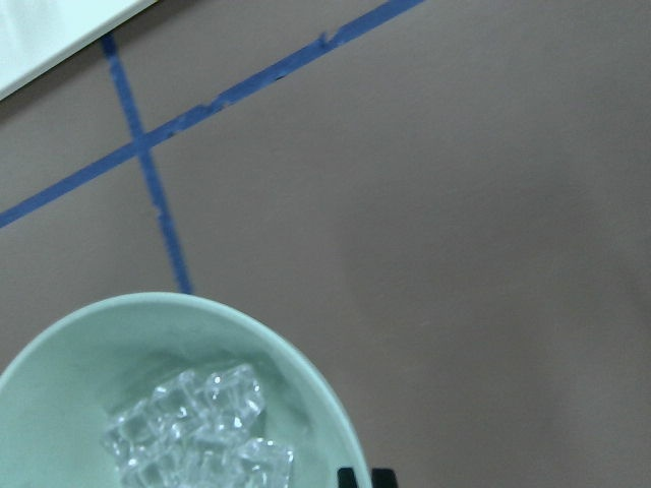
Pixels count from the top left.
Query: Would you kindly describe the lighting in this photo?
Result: Rather dim, with soft shadows
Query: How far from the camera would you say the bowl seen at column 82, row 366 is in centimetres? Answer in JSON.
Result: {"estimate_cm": 19.8}
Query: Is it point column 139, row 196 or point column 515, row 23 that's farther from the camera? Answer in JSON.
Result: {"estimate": "point column 139, row 196"}
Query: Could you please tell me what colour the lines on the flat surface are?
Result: Blue
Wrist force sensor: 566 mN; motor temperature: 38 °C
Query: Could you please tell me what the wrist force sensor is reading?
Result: The wrist force sensor is reading 566 mN.
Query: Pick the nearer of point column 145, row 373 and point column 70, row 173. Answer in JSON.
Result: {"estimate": "point column 145, row 373"}
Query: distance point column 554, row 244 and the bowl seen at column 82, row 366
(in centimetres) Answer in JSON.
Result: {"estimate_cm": 22.3}
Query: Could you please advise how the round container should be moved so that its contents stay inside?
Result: Keep it upright and move slowly
